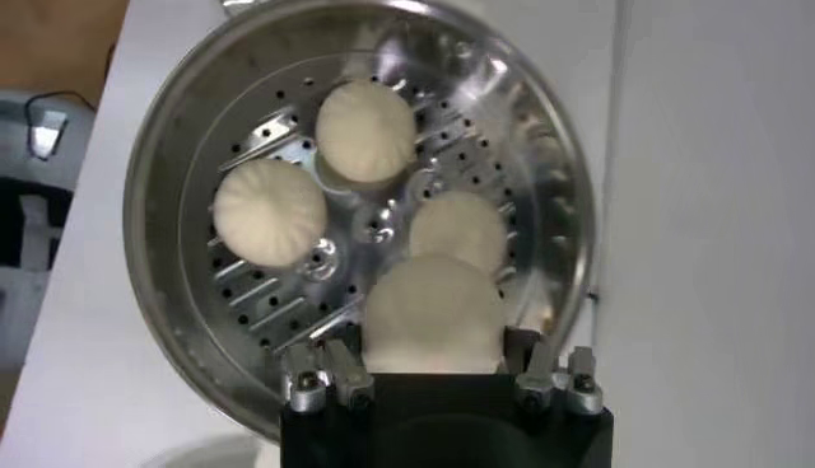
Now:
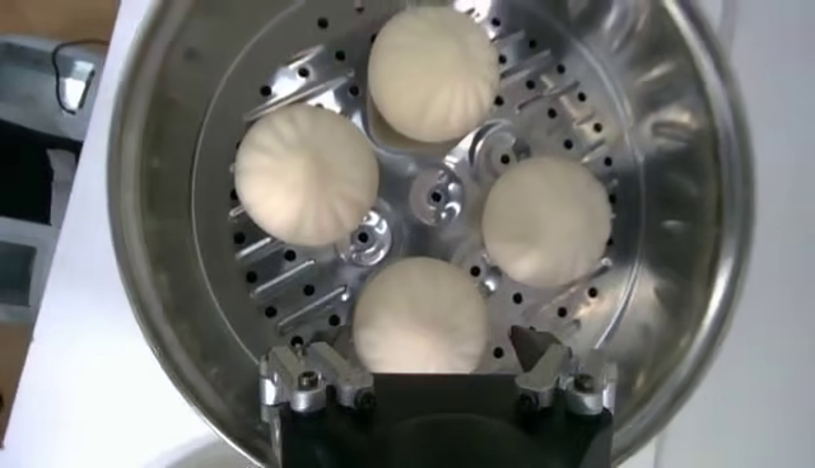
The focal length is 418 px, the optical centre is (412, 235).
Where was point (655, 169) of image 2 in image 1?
[542, 196]
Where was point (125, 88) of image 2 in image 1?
[134, 154]
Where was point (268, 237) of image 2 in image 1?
[240, 260]
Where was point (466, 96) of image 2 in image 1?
[389, 148]
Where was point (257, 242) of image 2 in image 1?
[231, 265]
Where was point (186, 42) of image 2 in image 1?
[176, 118]
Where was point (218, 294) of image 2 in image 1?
[201, 307]
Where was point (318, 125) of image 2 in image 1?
[278, 173]
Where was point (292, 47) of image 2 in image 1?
[257, 115]
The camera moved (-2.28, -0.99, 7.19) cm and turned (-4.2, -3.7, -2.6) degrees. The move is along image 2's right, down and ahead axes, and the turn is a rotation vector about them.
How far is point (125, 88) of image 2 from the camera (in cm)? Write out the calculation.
Same point in image 1: (134, 154)
Lens distortion: small
Corrected for the turn = (134, 154) rotated by (4.2, 3.7, 2.6) degrees = (171, 114)
Shift in x = 171 - 125 = 46 px
Pixels from centre = 171 - 412 = -241 px
Depth = (focal length * move right - pixels from centre * move ahead) / shift = (418 * (-2.28) - (-241) * 7.19) / 46 = (-953.04 - (-1732.79)) / 46 = 779.75 / 46 = 17.0 cm
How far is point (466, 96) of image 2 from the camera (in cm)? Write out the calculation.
Same point in image 1: (389, 148)
Lens distortion: small
Corrected for the turn = (389, 148) rotated by (4.2, 3.7, 2.6) degrees = (421, 115)
Shift in x = 421 - 466 = -45 px
Pixels from centre = 421 - 412 = 9 px
Depth = (focal length * move right - pixels from centre * move ahead) / shift = (418 * (-2.28) - 9 * 7.19) / (-45) = (-953.04 - 64.71) / (-45) = -1017.75 / (-45) = 22.6 cm
